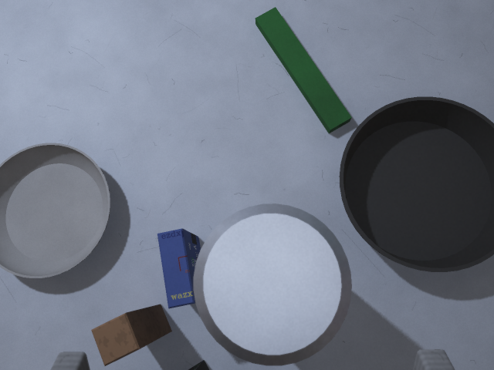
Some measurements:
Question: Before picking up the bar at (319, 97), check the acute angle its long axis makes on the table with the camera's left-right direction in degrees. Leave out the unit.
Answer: 60

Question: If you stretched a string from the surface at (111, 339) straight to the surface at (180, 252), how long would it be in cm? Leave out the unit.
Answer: 5.3

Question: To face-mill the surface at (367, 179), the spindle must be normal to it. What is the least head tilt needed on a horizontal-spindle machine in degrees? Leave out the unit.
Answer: 90

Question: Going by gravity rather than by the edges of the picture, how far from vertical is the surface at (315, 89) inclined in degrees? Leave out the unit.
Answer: 90

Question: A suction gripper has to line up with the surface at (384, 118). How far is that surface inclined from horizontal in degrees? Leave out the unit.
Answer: 77

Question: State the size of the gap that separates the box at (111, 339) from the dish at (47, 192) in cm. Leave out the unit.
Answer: 4.6

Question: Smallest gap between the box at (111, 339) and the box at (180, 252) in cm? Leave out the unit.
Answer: 1.6

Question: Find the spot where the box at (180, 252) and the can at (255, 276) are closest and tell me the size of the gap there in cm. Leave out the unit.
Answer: 1.6

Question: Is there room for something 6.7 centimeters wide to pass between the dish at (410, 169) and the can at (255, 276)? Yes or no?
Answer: No.

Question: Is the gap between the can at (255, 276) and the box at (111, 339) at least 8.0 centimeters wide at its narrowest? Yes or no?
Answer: No.

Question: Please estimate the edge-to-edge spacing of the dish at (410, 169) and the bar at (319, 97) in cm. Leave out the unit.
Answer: 1.2

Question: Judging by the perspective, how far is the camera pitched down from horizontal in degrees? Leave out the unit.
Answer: 77

